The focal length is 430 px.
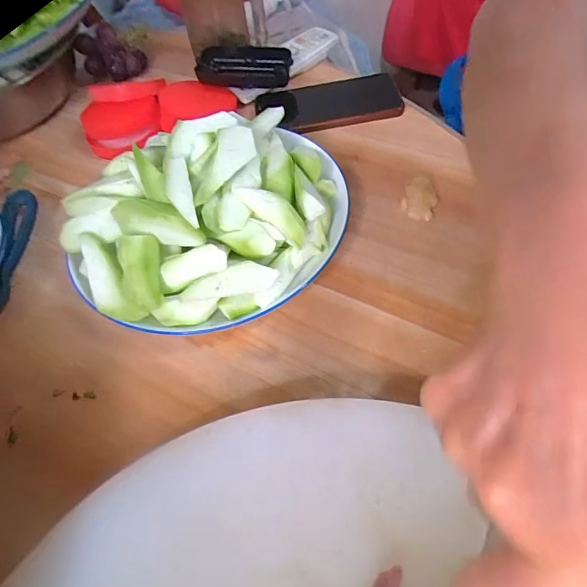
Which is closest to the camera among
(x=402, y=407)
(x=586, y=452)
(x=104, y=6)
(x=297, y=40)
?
(x=586, y=452)

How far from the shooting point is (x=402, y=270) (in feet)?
1.180

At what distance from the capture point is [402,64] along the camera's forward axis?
1387 millimetres

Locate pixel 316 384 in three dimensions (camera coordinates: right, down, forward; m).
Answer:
(0.017, 0.065, 0.310)

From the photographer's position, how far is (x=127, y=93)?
19.22 inches

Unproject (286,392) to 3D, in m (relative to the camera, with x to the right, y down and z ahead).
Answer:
(-0.005, 0.070, 0.309)

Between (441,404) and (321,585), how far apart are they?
122mm

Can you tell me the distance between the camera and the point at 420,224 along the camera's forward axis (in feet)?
1.249

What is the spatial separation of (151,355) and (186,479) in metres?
0.118

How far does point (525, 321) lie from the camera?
15.2 cm

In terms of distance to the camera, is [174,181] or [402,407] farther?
[174,181]

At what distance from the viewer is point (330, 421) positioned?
10.36 inches

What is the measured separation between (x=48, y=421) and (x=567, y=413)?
1.067 feet

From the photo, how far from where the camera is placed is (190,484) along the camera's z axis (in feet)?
0.824

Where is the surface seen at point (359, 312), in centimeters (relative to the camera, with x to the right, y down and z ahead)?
(5.2, 1.5, 34.2)

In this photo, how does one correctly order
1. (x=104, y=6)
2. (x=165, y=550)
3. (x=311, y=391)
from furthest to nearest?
(x=104, y=6) > (x=311, y=391) > (x=165, y=550)

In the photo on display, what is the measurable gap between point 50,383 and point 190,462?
0.492 feet

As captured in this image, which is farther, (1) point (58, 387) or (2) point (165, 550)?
(1) point (58, 387)

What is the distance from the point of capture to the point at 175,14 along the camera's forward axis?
29.75 inches

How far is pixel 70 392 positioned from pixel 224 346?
12.1cm

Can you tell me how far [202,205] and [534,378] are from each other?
24.0 centimetres

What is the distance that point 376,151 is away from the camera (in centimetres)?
44.9

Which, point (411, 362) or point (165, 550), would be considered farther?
point (411, 362)
